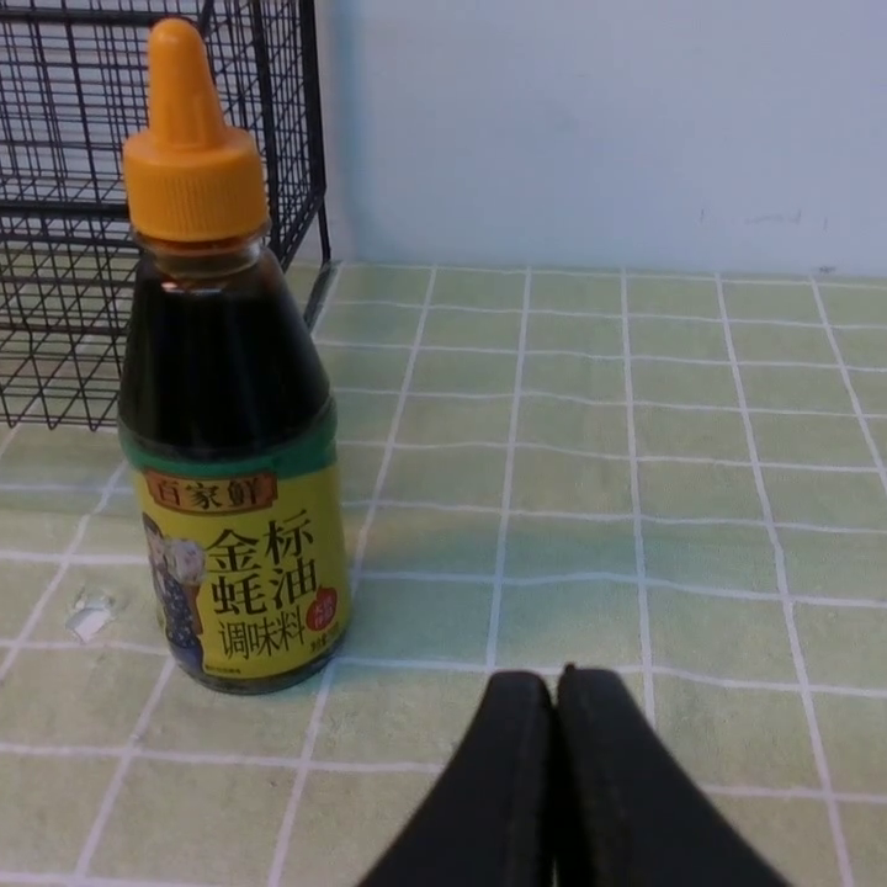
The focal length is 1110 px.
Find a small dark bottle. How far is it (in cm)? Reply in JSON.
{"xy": [224, 398], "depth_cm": 26.8}
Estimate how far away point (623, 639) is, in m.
0.342
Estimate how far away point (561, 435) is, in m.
0.436
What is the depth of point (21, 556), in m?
0.365
